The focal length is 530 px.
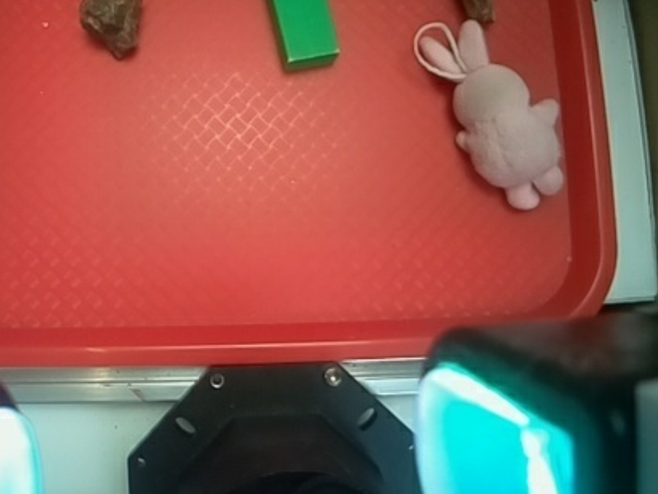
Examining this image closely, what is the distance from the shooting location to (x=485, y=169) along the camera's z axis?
299 millimetres

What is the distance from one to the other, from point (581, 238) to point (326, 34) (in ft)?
0.593

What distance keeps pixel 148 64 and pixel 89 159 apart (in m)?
0.061

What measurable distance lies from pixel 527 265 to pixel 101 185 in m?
0.237

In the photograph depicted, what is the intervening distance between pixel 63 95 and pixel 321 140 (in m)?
0.143

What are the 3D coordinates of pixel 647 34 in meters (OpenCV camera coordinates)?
(0.190, -0.125, 0.326)

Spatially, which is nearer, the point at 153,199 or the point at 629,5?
the point at 153,199

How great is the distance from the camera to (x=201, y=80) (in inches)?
10.93

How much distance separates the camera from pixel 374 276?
29.5cm

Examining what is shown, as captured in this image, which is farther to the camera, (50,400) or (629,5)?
(629,5)

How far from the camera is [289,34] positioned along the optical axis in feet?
0.907

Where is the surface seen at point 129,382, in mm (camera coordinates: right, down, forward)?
(-103, 72, 268)

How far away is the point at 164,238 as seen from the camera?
0.891 ft

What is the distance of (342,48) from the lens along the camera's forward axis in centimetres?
29.5

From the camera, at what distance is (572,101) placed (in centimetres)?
31.6

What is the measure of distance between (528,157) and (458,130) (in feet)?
0.130

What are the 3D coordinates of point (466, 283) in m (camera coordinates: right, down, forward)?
(0.075, 0.020, 0.305)

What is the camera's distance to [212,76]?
0.279 m

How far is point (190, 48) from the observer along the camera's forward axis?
0.277 m

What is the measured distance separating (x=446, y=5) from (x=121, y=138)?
7.86 inches
